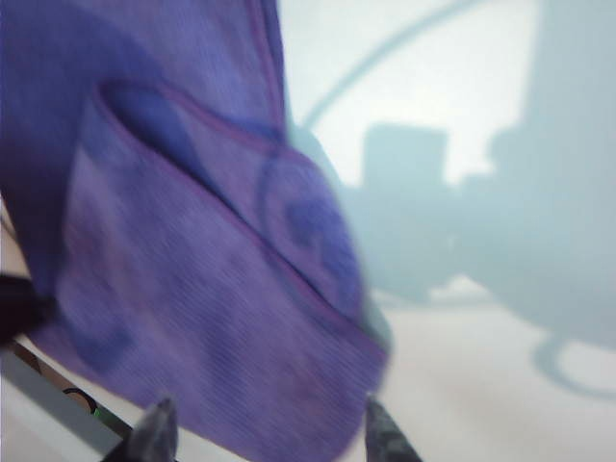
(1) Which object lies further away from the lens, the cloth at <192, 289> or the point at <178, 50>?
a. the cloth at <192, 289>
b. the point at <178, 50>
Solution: a.
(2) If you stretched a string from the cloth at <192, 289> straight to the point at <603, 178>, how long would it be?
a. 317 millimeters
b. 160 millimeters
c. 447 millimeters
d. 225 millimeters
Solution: b.
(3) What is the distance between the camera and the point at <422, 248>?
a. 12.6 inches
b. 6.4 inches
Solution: b.
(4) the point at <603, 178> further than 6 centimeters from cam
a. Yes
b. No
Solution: a.
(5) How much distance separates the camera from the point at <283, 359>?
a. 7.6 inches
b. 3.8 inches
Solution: a.
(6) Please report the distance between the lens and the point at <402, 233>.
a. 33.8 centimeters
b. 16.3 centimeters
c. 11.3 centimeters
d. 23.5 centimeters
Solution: b.
